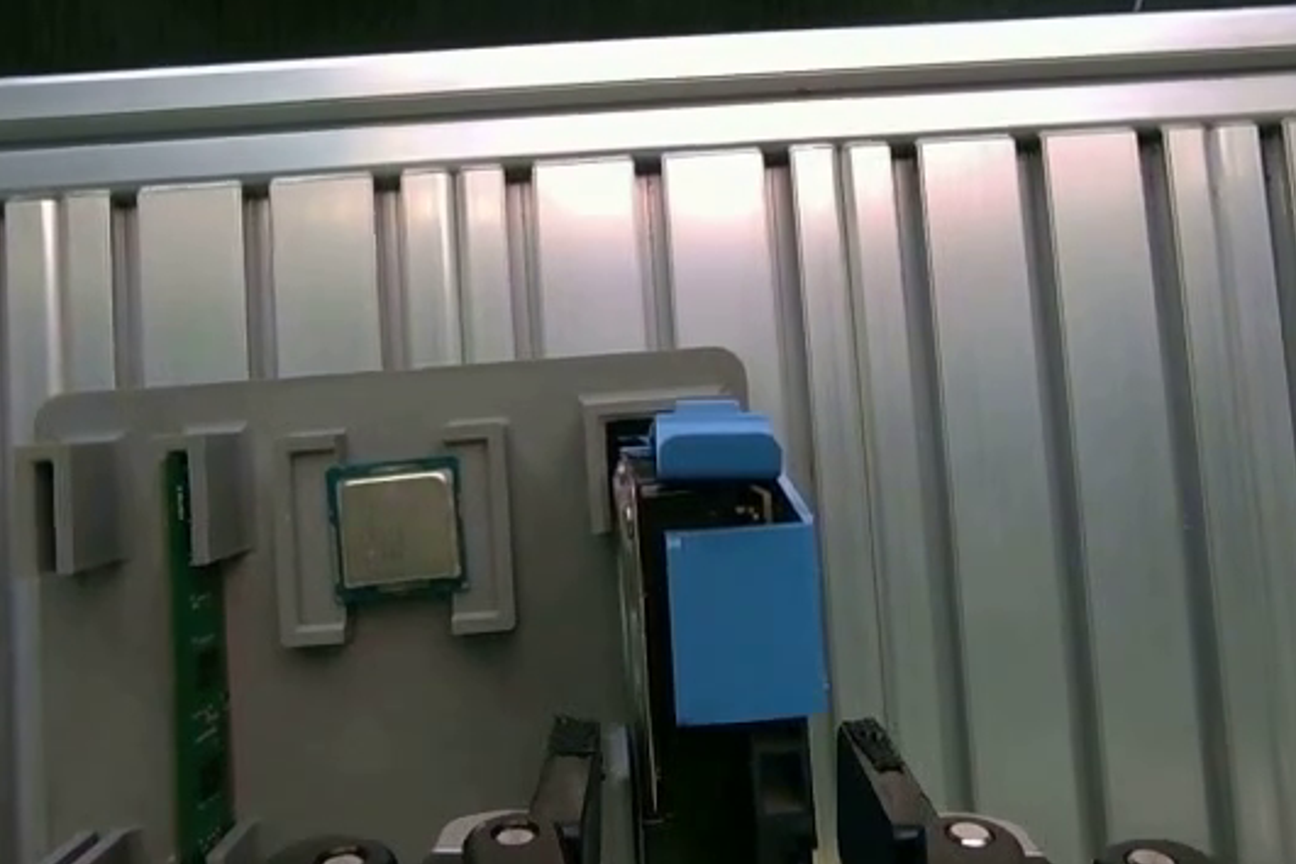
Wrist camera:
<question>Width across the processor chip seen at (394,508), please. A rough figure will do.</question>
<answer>3 cm.</answer>
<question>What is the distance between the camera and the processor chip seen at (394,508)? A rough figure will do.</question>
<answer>26 cm.</answer>
